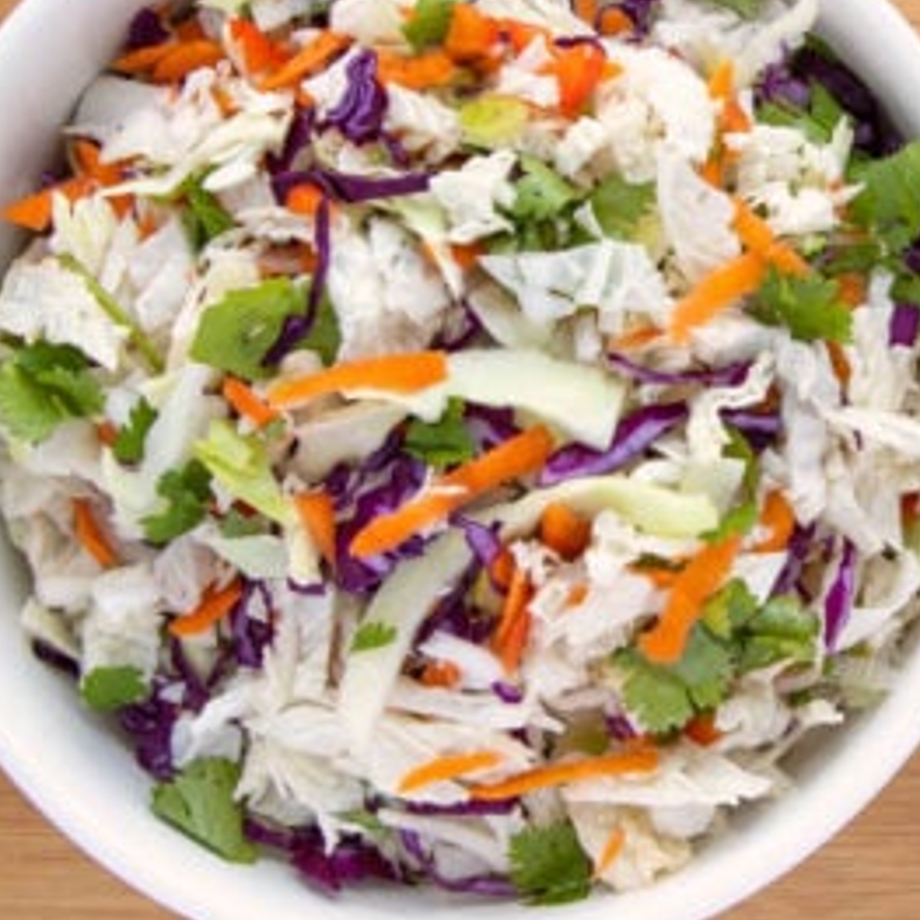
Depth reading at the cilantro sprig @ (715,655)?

roughly 57.0 cm

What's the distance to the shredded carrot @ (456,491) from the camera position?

roughly 55.9 cm

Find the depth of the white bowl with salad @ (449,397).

roughly 56.1 cm

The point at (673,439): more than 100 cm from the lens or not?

no

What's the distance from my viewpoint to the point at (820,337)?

roughly 57.5 cm

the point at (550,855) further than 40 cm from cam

yes

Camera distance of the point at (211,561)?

roughly 57.7 cm

